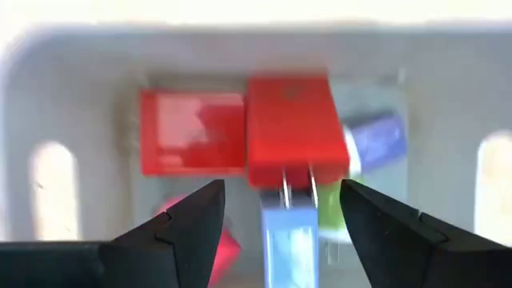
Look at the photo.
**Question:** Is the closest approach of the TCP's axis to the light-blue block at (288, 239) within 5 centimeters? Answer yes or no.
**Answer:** yes

